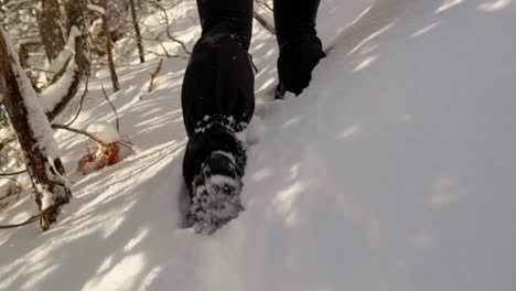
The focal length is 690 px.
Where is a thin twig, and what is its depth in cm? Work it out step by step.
Pixel: (82, 96)
Opposite edges: (71, 125), (90, 50)
Size in the image = √((90 - 71)² + (125 - 50)²) = 77 px
Actual size ≈ 29.8 cm
Depth = focal length · actual size / size in the image = 690 · 29.8 / 77 = 267.0 cm
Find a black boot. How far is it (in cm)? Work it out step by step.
Pixel: (214, 176)
Opposite edges: (208, 234), (218, 119)
Size in the image = √((218 - 208)² + (234 - 119)²) = 115 px
Actual size ≈ 25.4 cm
Depth = focal length · actual size / size in the image = 690 · 25.4 / 115 = 152.4 cm
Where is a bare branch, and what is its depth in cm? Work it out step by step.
Pixel: (79, 132)
Opposite edges: (52, 125), (107, 143)
Size in the image = √((107 - 52)² + (143 - 125)²) = 58 px
Actual size ≈ 26.4 cm
Depth = focal length · actual size / size in the image = 690 · 26.4 / 58 = 314.1 cm
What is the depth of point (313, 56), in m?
1.806
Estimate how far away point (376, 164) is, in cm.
141.9
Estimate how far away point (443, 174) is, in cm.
136.8
